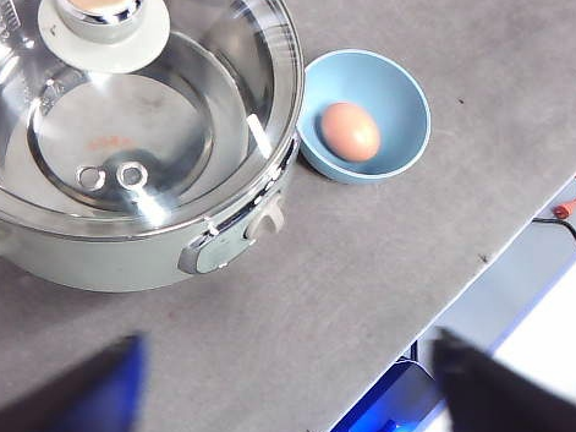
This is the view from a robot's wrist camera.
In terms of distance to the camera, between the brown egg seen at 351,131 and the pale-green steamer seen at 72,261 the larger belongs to the brown egg.
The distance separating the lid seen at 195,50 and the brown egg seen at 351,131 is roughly 6 inches.
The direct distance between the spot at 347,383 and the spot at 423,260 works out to 5 inches.
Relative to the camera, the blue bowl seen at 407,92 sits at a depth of 19 inches.
